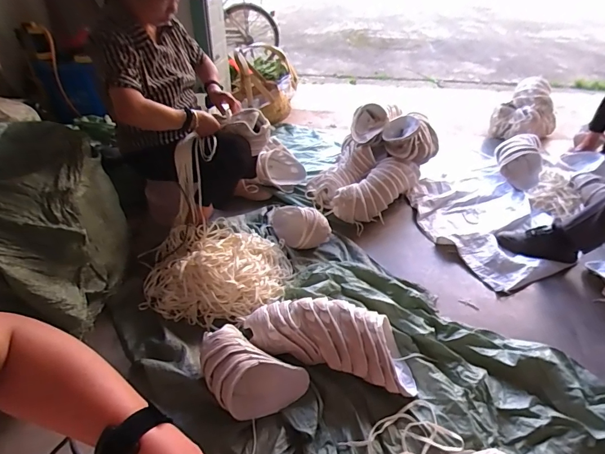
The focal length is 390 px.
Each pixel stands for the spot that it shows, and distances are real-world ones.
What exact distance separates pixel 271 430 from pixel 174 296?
1.558 feet

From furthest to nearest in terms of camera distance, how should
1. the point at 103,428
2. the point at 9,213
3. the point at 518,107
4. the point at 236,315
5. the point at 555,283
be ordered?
the point at 518,107 > the point at 555,283 > the point at 236,315 > the point at 9,213 > the point at 103,428

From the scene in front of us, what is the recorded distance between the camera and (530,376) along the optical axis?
1.04 metres

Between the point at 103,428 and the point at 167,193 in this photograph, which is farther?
the point at 167,193

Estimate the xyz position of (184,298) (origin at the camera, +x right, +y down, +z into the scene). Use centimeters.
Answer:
(-35.1, 21.2, 115.0)

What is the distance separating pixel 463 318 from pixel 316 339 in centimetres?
54.7

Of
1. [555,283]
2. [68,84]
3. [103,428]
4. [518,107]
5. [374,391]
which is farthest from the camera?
[518,107]

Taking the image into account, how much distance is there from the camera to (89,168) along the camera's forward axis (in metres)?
1.04

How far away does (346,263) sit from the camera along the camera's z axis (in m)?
1.35

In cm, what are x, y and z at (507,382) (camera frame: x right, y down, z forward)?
(55.5, 42.1, 104.9)

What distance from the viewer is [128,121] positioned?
1.11 metres

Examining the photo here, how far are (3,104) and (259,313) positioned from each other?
1257 millimetres

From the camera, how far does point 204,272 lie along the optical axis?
3.789 ft

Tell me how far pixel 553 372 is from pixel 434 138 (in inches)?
48.67

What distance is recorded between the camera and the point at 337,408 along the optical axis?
3.192ft

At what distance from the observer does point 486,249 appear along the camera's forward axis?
4.782ft

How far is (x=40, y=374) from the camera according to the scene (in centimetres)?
34.1

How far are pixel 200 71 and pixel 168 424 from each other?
4.304 feet

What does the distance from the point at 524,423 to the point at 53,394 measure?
1.05 metres

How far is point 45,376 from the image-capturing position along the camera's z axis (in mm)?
340

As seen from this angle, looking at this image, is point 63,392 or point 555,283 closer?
point 63,392

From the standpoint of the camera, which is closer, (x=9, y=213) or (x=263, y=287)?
(x=9, y=213)

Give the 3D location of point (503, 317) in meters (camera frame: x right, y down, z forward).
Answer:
(0.663, 0.300, 1.278)
